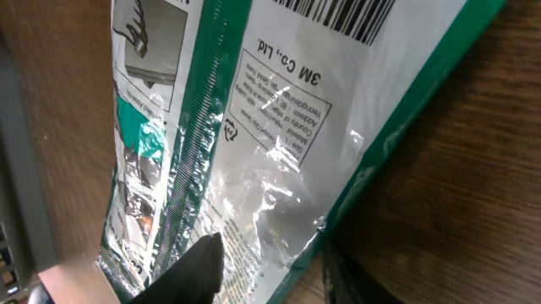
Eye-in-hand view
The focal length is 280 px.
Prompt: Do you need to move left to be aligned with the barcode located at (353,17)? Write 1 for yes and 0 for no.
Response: 0

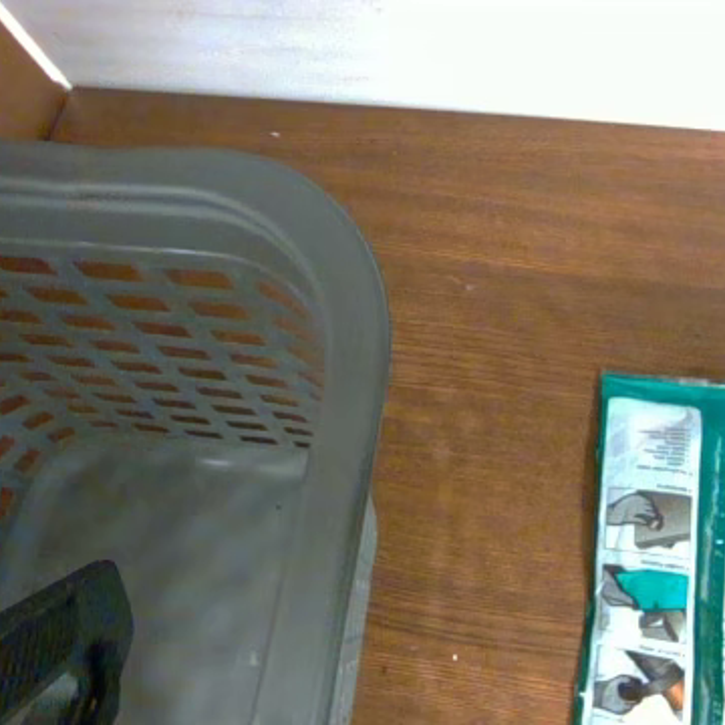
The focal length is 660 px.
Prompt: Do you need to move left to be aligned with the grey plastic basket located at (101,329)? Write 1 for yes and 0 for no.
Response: 1

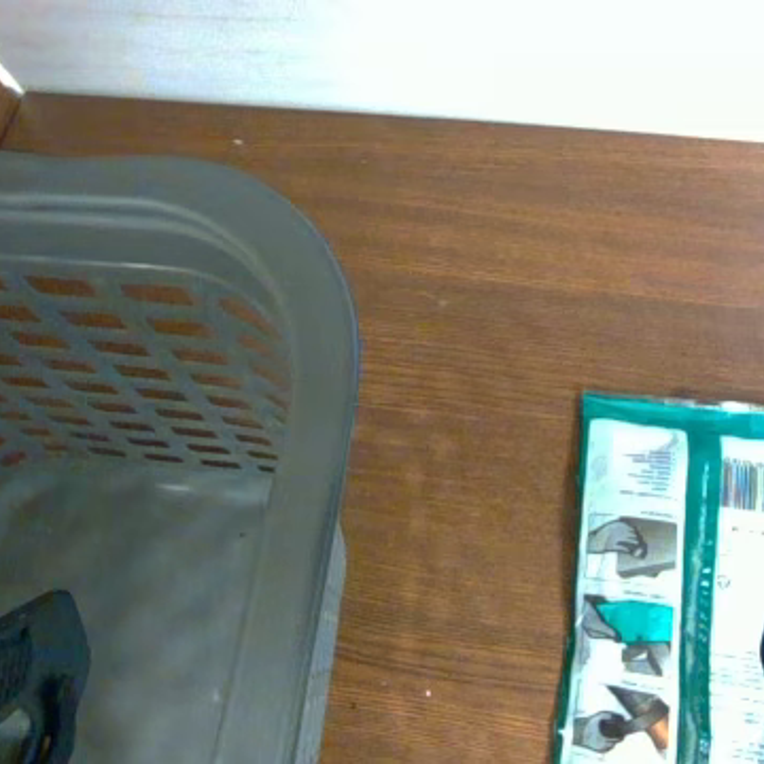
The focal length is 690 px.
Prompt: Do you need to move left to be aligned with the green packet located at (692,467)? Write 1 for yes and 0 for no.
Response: 0

